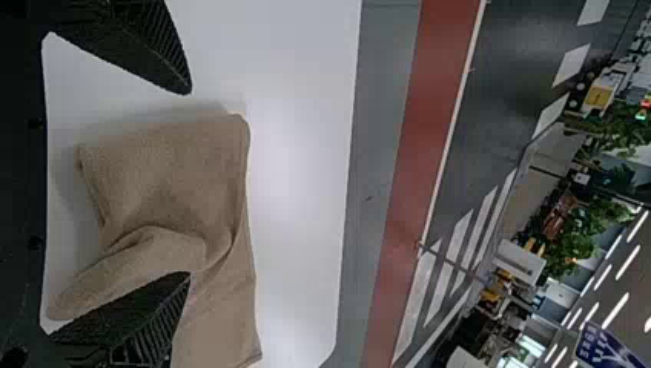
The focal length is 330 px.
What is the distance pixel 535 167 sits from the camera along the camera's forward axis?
6472 mm

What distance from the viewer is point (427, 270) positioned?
4.35 m

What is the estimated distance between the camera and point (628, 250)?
8.54 meters

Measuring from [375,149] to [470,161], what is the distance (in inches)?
82.57

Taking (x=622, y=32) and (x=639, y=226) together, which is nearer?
(x=622, y=32)

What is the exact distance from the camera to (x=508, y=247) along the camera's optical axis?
23.432 feet

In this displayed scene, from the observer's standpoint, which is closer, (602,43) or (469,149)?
(469,149)

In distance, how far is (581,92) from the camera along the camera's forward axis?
7042mm

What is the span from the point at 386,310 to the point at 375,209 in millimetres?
1777

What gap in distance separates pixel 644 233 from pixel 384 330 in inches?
336.05

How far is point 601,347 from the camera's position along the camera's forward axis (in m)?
2.60

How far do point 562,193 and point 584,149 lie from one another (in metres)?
1.44

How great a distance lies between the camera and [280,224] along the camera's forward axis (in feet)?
1.77

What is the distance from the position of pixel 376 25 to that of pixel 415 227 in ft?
7.14

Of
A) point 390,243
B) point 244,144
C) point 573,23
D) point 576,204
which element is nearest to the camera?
point 244,144

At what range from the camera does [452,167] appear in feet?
11.36

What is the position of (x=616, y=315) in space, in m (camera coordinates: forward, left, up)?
(7.137, -6.298, -2.873)

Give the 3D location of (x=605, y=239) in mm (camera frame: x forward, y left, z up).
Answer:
(9275, -7895, -1616)

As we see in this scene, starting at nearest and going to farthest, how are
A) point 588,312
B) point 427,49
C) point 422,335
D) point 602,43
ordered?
point 427,49
point 422,335
point 602,43
point 588,312

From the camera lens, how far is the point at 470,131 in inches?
134.89

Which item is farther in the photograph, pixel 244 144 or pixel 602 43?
pixel 602 43

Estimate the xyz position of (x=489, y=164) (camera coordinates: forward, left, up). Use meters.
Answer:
(4.470, -2.205, 0.243)

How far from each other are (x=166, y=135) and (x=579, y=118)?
901.2 cm
